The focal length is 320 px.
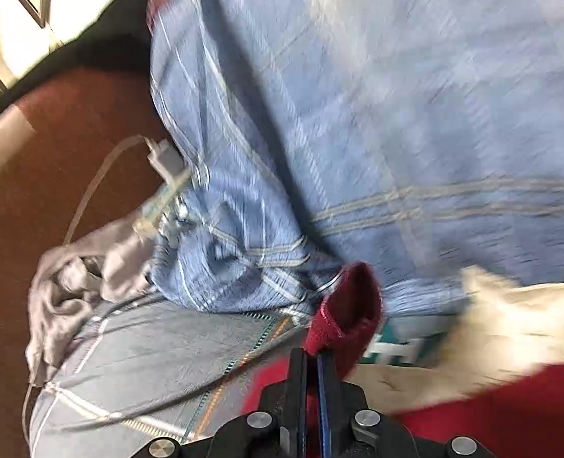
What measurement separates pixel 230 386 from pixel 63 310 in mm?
272

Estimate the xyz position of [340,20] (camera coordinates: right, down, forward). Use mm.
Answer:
(39, -155, 192)

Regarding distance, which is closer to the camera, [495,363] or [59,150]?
[495,363]

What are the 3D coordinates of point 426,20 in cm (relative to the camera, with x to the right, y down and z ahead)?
(8.6, -13.6, 15.2)

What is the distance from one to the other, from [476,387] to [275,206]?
0.22 meters

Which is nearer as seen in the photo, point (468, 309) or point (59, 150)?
point (468, 309)

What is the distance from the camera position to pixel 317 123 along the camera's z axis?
0.824 ft

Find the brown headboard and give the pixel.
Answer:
(19, 170)

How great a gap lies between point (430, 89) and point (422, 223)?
0.316 feet

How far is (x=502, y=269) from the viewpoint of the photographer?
0.582 feet

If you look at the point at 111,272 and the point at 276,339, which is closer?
the point at 276,339

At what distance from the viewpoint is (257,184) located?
0.968 feet

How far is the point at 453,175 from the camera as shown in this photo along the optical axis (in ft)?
0.59

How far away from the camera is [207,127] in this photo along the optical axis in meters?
0.35

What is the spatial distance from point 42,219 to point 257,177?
39.2 centimetres

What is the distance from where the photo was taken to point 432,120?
17.8 cm

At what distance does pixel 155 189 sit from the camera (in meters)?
0.49

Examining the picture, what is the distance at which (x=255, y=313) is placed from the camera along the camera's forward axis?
312mm
